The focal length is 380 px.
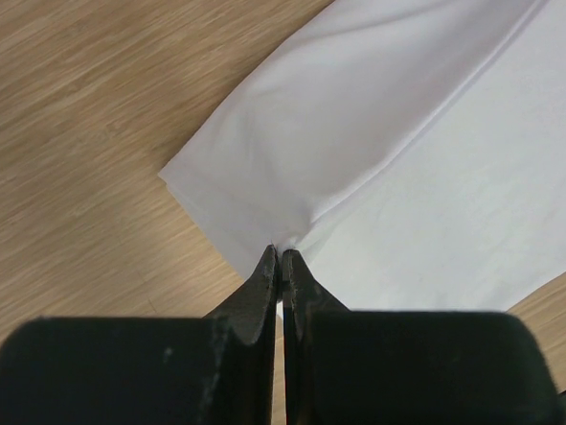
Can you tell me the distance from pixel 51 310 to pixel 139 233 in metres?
0.09

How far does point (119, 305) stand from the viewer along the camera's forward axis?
29.6 centimetres

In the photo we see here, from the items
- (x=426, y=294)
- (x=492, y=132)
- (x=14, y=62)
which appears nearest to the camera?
(x=14, y=62)

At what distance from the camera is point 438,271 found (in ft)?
1.08

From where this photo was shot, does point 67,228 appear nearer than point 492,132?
Yes

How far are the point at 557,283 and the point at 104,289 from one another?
1.330ft

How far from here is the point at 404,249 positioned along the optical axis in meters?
0.32

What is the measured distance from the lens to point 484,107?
28.8 cm

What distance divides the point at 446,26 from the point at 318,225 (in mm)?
169

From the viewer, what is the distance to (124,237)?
28.0 centimetres

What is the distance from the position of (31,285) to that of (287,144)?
217 mm

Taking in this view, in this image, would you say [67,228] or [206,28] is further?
[67,228]

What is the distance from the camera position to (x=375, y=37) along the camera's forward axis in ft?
0.81

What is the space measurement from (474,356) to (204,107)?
25.4 cm

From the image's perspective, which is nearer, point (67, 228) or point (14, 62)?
point (14, 62)

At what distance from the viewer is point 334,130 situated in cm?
27.1

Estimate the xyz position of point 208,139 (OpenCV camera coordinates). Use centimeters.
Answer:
(-5.1, -5.0, 26.0)

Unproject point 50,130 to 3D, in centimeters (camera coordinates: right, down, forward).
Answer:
(-15.5, -5.4, 25.1)

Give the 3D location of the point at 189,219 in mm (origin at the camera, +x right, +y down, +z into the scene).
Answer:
(-70, 5, 283)

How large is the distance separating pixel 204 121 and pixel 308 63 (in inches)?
3.21

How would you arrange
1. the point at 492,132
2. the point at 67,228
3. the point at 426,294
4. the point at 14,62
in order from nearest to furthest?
the point at 14,62
the point at 67,228
the point at 492,132
the point at 426,294

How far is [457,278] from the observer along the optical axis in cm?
33.3

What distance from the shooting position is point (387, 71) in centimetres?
26.0
